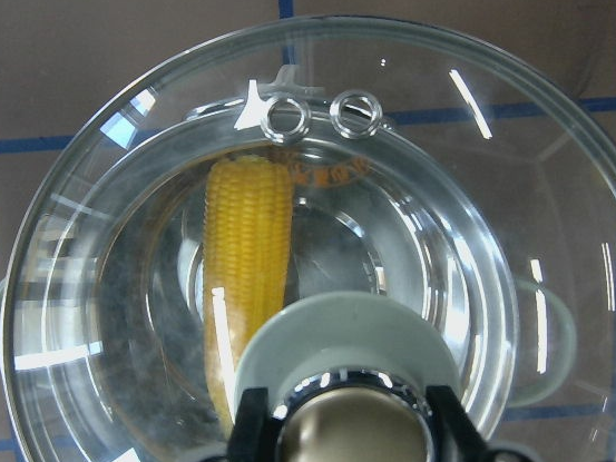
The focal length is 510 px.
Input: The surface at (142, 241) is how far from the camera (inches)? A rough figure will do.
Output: Roughly 9 in.
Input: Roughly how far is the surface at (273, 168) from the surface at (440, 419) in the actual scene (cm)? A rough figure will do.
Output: 14 cm or so.
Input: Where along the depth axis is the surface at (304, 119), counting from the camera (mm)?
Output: Its depth is about 198 mm.
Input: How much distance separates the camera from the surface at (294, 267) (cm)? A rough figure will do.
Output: Close to 29 cm.
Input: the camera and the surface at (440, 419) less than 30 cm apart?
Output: Yes
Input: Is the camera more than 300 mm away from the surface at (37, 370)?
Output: No
